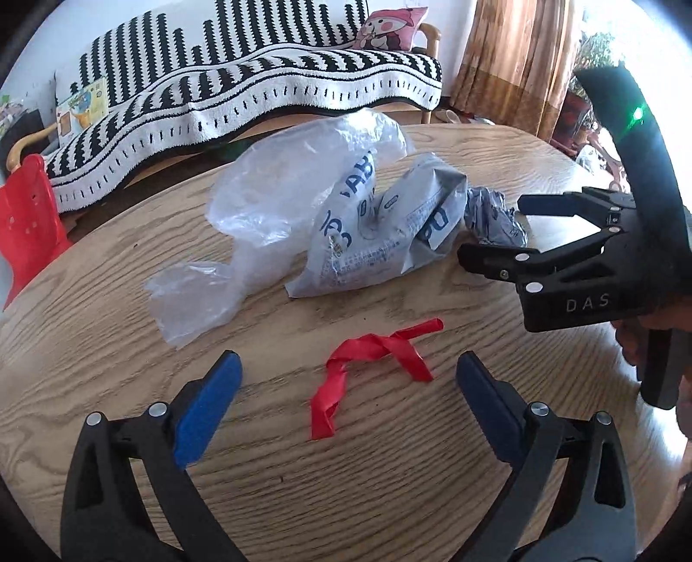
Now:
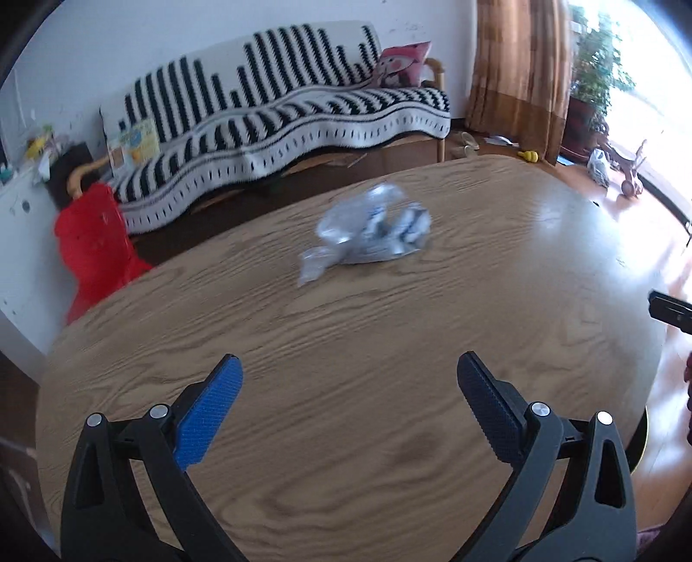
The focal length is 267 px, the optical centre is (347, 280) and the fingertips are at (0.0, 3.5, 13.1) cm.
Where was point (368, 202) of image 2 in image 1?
[346, 146]
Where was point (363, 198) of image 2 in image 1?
[338, 137]
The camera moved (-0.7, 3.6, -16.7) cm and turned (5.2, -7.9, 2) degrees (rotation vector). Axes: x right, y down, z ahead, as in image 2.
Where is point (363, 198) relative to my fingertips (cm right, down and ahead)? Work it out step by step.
Match in image 1: (338, 137)
Lens distortion: too large to triangulate
Estimated depth ≈ 27.5 cm
Right of the camera ≈ 1.7 cm
Down from the camera ≈ -8.8 cm
Offset = (right, down, depth) - fingertips = (1.7, -8.8, 27.5) - (0.0, 3.5, 13.1) = (1.7, -12.3, 14.4) cm
Between the fingers? no
